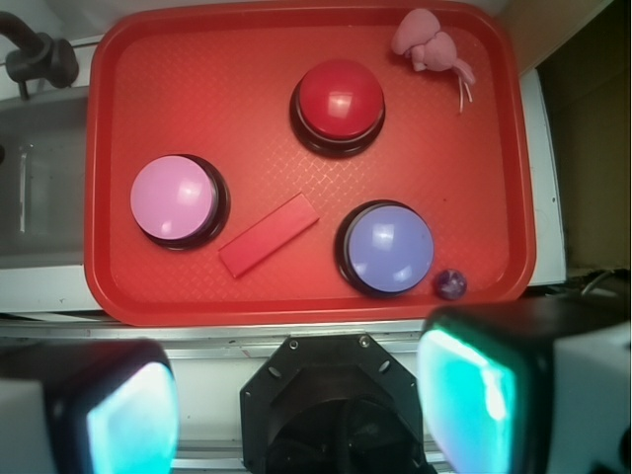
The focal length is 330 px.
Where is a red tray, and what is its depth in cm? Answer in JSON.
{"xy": [128, 118], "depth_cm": 31.1}
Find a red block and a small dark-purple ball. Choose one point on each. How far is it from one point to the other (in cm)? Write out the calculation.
Red block: pixel (269, 234), depth ≈ 29.1 cm
Small dark-purple ball: pixel (451, 285), depth ≈ 27.8 cm
Gap in the image plane ≈ 16.5 cm
Depth gap = 29.1 - 27.8 = 1.3 cm
Distance = sqrt(gap in the image plane^2 + depth gap^2) = sqrt(16.5^2 + 1.3^2) = 16.6 cm
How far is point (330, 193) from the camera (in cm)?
30.5
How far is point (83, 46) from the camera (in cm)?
31.9
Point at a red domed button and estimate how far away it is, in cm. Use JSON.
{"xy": [338, 94], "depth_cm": 27.2}
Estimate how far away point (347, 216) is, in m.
0.293
